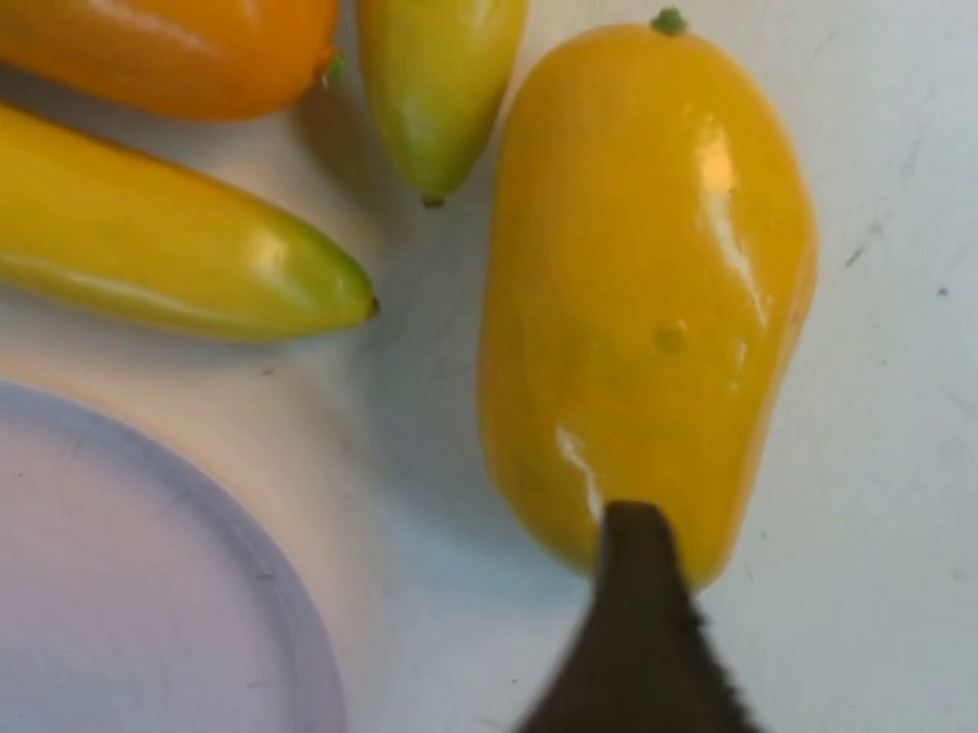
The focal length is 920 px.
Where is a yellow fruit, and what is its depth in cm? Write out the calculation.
Location: (657, 240)
Edge pixels: (489, 278), (807, 311)
Apparent span = sqrt((807 - 489)**2 + (311 - 278)**2) = 320 px
Actual span ~ 5.8 cm
Depth = focal length * actual span / apparent span = 920 * 5.8 / 320 = 16.7 cm
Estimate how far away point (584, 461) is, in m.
0.160
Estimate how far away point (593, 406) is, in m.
0.158
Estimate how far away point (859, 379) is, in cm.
22.0
